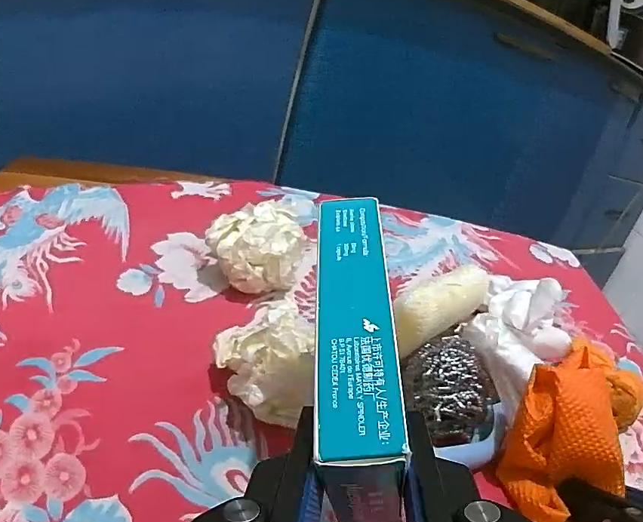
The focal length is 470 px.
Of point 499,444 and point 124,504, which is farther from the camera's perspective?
point 499,444

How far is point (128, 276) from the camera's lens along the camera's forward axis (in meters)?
0.273

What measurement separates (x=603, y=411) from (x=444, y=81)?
1.934 ft

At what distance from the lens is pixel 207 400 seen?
0.210m

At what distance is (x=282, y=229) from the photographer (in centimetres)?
26.2

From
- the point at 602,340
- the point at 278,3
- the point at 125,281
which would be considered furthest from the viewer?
the point at 278,3

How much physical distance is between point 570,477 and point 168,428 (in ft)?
0.600

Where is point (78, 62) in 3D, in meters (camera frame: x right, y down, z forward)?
(-0.269, -0.220, 0.430)

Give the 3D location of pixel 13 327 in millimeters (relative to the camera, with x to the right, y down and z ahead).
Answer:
(-172, 32, 216)

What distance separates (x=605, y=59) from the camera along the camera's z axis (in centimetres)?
74.3

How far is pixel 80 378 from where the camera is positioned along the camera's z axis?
0.202 m

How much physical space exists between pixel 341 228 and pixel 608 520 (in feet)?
0.524

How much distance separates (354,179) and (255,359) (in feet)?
1.779

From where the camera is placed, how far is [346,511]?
0.102 meters

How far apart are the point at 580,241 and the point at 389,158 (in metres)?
0.751

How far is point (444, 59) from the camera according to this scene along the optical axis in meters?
0.628

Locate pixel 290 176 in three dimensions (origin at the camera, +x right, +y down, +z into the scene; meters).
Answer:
(-0.045, -0.118, 0.648)

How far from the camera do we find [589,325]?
330 millimetres

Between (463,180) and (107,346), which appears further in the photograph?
(463,180)

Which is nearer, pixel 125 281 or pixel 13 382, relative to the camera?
pixel 13 382

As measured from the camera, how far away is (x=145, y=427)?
189 mm

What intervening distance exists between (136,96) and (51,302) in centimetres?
33.0

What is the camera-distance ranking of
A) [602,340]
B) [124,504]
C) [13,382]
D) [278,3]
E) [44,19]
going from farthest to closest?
[278,3], [44,19], [602,340], [13,382], [124,504]
